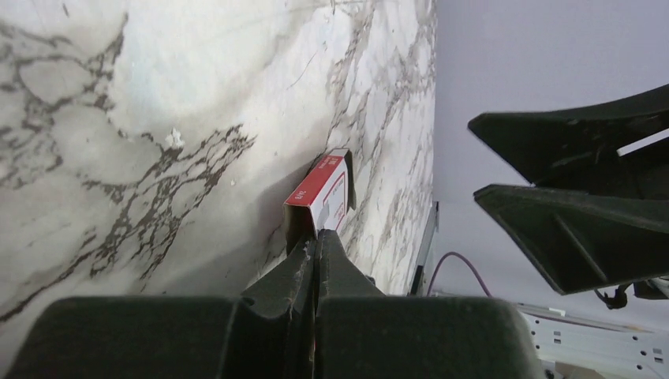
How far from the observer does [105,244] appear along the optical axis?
81 mm

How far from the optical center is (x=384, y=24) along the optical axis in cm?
28.1

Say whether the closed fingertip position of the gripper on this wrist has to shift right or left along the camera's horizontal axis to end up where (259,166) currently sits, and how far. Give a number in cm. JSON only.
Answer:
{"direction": "left", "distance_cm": 2.4}

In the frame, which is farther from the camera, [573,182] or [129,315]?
[573,182]

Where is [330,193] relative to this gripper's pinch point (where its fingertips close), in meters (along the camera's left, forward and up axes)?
(-0.004, 0.008, 0.019)

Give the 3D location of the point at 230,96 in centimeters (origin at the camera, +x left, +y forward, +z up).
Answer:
(3.7, 11.7, 3.3)

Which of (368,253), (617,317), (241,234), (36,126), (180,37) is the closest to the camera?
(36,126)

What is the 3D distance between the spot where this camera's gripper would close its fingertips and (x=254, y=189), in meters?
0.036

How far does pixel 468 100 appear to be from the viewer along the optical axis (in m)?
0.648

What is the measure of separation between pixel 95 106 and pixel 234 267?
72mm

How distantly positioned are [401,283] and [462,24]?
450 mm

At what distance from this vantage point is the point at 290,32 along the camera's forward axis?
14.8cm

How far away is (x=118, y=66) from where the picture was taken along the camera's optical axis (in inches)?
3.13

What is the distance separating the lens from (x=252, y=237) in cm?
13.7

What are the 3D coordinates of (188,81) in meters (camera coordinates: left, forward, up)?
(0.044, 0.099, 0.033)

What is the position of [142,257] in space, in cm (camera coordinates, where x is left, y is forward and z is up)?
(5.2, 9.0, -1.7)

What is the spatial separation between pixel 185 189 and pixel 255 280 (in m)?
0.055

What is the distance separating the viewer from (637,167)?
0.633 ft

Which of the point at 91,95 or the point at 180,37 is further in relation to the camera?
the point at 180,37

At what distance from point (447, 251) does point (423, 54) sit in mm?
538

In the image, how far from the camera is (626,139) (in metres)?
0.194

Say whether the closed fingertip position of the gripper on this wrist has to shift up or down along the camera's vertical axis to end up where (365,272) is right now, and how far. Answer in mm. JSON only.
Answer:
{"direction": "down", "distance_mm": 50}

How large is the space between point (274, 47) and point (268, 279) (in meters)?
0.095

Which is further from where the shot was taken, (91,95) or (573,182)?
(573,182)

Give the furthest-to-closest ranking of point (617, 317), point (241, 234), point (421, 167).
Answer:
point (617, 317), point (421, 167), point (241, 234)

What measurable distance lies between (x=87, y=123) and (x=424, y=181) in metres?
0.556

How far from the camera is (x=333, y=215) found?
0.539 ft
